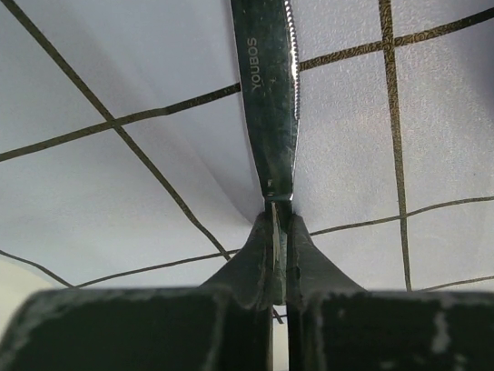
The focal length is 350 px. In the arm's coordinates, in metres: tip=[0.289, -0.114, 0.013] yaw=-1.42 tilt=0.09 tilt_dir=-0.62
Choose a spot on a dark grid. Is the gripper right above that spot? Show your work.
Dark grid: at (388, 45)
Going straight down, the gripper lands at: (281, 221)
Error right in the image ~ 0.029 m
Error up in the image ~ 0.078 m
Image right, in the arm's axes = (cos(yaw), sin(yaw)) = (cos(-1.42), sin(-1.42)) = (0.150, -0.989)
Image up, in the arm's axes = (-sin(yaw), cos(yaw)) = (0.989, 0.150)
Move = error right * image right + error up * image up = 0.029 * (0.150, -0.989) + 0.078 * (0.989, 0.150) = (0.081, -0.017) m
Target = tip + move = (0.289, -0.114) + (0.081, -0.017) = (0.370, -0.131) m
Distance to move = sqrt(0.081**2 + (-0.017)**2) = 0.083 m
Lined up (within 0.02 m)? 0.083 >= 0.02, so no
